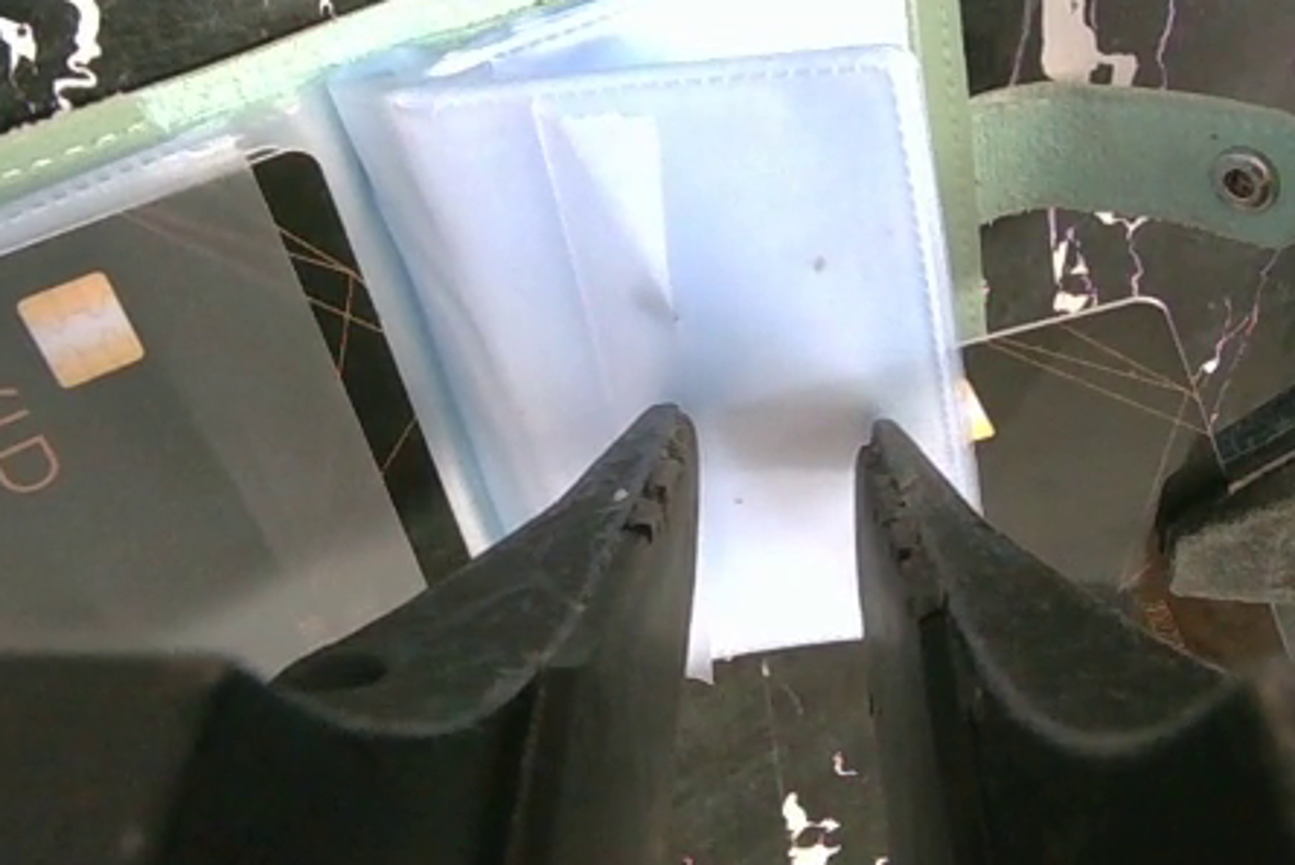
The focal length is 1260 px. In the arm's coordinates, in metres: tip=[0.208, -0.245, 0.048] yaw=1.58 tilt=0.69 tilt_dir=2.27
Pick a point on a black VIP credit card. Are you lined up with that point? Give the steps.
Black VIP credit card: pixel (97, 423)
Spot straight below the gripper: (769, 424)
Gap right in the image ≈ -0.068 m
Gap up in the image ≈ 0.009 m
Image right, in the arm's axes = (cos(yaw), sin(yaw)) = (cos(1.58), sin(1.58)) = (-0.009, 1.000)
Image up, in the arm's axes = (-sin(yaw), cos(yaw)) = (-1.000, -0.009)
Move = gap right × image right + gap up × image up = -0.068 × (-0.009, 1.000) + 0.009 × (-1.000, -0.009) = (-0.008, -0.068) m
New position = tip + move = (0.208, -0.245) + (-0.008, -0.068) = (0.200, -0.313) m
Distance to move = √((-0.008)² + (-0.068)²) = 0.068 m
Lined up (within 0.02 m)? 0.068 ≥ 0.02, so no
